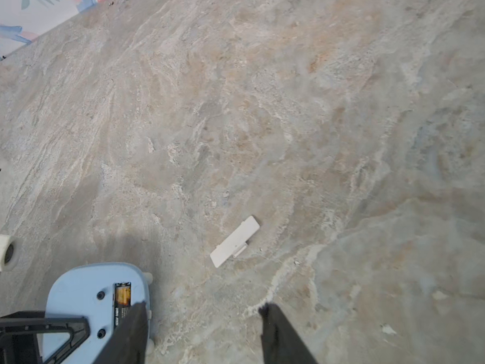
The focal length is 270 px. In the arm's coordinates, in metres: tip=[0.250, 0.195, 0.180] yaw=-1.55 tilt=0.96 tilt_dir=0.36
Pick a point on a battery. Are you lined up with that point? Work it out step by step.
Battery: pixel (121, 296)
Going straight down, the gripper lands at: (295, 305)
Offset right in the picture ≈ -0.148 m
Offset up in the picture ≈ 0.005 m
Picture right, in the arm's axes = (cos(yaw), sin(yaw)) = (cos(-1.55), sin(-1.55)) = (0.021, -1.000)
Picture up, in the arm's axes = (-sin(yaw), cos(yaw)) = (1.000, 0.021)
Move = offset right * picture right + offset up * picture up = -0.148 * (0.021, -1.000) + 0.005 * (1.000, 0.021) = (0.002, 0.148) m
Target = tip + move = (0.250, 0.195) + (0.002, 0.148) = (0.252, 0.343) m
Distance to move = sqrt(0.002^2 + 0.148^2) = 0.148 m
Lined up (within 0.02 m)? 0.148 >= 0.02, so no
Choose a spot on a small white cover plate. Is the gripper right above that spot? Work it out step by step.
Small white cover plate: pixel (234, 241)
Going straight down, the gripper lands at: (295, 305)
Offset right in the picture ≈ -0.051 m
Offset up in the picture ≈ 0.052 m
Picture right, in the arm's axes = (cos(yaw), sin(yaw)) = (cos(-1.55), sin(-1.55)) = (0.021, -1.000)
Picture up, in the arm's axes = (-sin(yaw), cos(yaw)) = (1.000, 0.021)
Move = offset right * picture right + offset up * picture up = -0.051 * (0.021, -1.000) + 0.052 * (1.000, 0.021) = (0.051, 0.052) m
Target = tip + move = (0.250, 0.195) + (0.051, 0.052) = (0.301, 0.247) m
Distance to move = sqrt(0.051^2 + 0.052^2) = 0.073 m
Lined up (within 0.02 m)? 0.073 >= 0.02, so no
